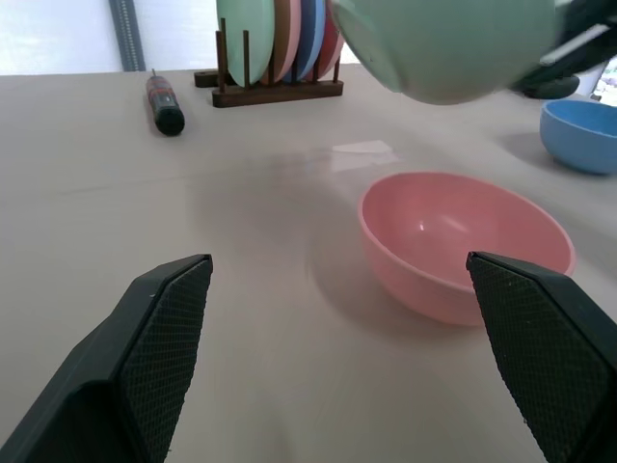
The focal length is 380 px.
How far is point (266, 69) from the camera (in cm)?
57.3
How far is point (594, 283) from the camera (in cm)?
28.8
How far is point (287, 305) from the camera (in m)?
0.260
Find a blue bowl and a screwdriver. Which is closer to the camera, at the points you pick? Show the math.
Blue bowl: pixel (581, 135), depth ≈ 42.0 cm
Screwdriver: pixel (164, 102), depth ≈ 47.5 cm
Depths: 42.0 < 47.5
Closer to the camera: blue bowl
